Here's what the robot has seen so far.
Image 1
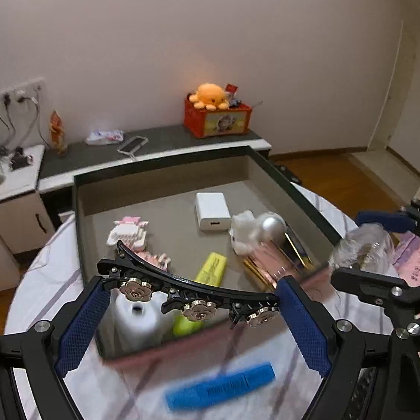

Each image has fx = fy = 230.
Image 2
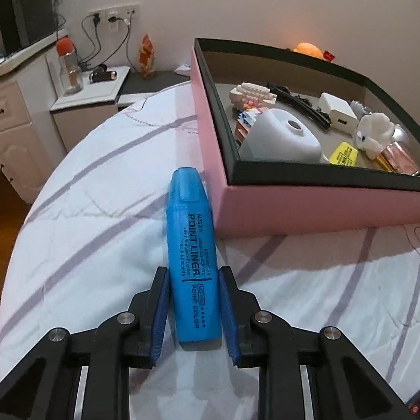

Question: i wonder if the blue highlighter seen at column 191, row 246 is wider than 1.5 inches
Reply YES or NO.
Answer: NO.

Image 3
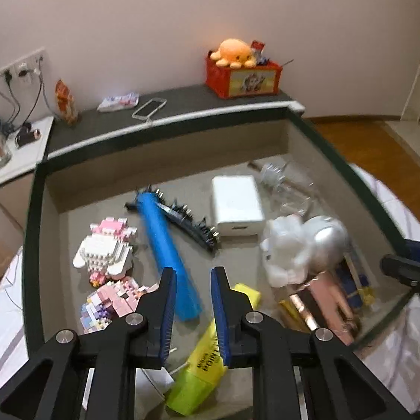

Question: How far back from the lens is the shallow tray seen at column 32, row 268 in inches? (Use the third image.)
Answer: Approximately 5.2 inches.

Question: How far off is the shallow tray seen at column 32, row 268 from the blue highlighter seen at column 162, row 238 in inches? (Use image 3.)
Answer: Approximately 4.0 inches.

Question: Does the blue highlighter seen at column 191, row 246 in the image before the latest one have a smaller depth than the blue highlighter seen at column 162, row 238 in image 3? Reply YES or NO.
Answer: YES.

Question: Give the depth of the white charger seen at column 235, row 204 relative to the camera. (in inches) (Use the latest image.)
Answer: Approximately 7.4 inches.

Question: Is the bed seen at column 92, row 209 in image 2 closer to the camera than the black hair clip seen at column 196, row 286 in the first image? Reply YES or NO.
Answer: NO.

